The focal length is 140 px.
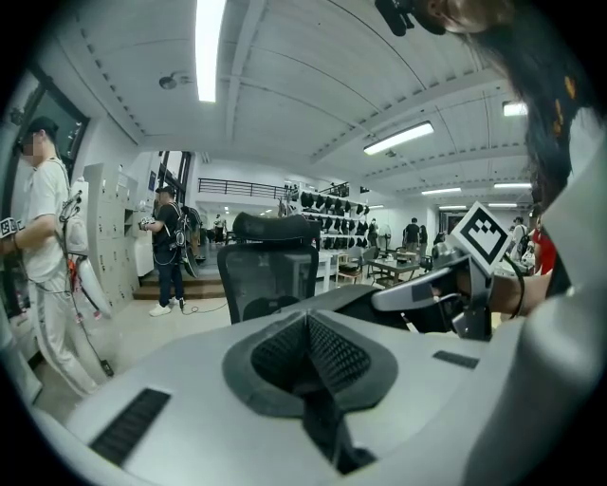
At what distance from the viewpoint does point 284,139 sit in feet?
7.941

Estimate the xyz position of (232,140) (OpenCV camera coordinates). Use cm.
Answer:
(-136.9, -194.8, 224.6)

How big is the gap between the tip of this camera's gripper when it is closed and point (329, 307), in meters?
0.087

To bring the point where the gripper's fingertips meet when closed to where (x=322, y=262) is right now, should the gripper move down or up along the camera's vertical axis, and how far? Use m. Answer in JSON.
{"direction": "down", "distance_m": 0.248}

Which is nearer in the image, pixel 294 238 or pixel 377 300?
pixel 377 300

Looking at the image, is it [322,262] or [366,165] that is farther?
[366,165]

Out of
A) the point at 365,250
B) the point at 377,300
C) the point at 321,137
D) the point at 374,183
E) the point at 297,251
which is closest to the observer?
the point at 377,300

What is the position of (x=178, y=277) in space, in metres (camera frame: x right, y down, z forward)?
(-1.732, 0.503, 1.576)

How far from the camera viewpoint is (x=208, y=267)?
2.651 metres

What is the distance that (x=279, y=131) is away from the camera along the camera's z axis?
2178mm

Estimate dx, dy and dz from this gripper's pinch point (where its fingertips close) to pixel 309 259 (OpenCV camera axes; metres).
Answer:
(0.023, 0.049, 0.684)

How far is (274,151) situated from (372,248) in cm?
298.9

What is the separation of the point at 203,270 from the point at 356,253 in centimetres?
317.6

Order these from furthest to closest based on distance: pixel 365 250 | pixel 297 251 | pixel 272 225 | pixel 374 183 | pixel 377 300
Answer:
pixel 374 183 → pixel 365 250 → pixel 297 251 → pixel 272 225 → pixel 377 300

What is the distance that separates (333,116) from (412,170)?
242.5 cm

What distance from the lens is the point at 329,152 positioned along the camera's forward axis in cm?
260.3

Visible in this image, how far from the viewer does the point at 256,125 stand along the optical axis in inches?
77.95

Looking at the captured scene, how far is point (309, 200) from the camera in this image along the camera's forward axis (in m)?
2.612

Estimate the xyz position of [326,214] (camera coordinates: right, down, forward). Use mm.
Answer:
(464, -563, 2895)

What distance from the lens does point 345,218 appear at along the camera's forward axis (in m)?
3.142

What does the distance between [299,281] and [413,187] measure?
540.8 centimetres

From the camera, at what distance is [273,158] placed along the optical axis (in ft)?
9.226

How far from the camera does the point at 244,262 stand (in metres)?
0.673

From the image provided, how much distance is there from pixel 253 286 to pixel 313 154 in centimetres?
323.9

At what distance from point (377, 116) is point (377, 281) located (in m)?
2.562

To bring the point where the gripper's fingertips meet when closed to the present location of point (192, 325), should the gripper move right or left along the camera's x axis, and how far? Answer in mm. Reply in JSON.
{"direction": "left", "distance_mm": 1294}
